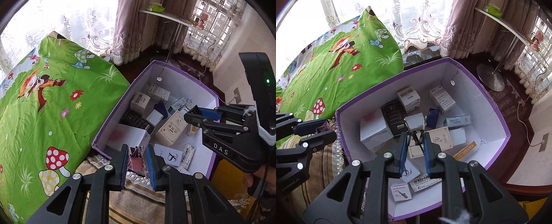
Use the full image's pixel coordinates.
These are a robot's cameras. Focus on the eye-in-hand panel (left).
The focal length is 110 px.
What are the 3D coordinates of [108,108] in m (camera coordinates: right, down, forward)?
(-0.059, -0.007, 0.211)

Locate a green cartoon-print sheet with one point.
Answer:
[42,112]

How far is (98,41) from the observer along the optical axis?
28.48 inches

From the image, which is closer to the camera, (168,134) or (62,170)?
(62,170)

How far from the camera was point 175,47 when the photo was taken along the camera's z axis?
132.4 cm

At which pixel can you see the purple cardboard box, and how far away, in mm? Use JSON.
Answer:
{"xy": [110, 119], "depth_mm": 204}

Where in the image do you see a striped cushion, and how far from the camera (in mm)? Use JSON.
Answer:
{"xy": [138, 204], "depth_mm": 92}

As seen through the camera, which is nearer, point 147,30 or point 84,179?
point 84,179

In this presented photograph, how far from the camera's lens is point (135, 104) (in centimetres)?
27.2

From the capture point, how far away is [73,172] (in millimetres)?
143

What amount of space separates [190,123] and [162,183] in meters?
0.121

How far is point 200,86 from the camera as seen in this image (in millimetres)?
298

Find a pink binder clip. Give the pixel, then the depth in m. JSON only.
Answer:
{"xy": [136, 159], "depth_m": 0.111}

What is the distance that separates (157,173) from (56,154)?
193mm

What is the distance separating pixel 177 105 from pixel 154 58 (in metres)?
1.252

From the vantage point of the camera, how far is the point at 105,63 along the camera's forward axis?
0.266 m

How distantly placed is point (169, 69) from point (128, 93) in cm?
17.3

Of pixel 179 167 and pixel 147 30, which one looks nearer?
pixel 179 167

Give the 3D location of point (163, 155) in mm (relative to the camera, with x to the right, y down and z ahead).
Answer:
(64, 106, 245)

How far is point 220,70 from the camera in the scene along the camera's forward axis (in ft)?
3.610

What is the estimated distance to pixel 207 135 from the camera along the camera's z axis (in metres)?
0.099
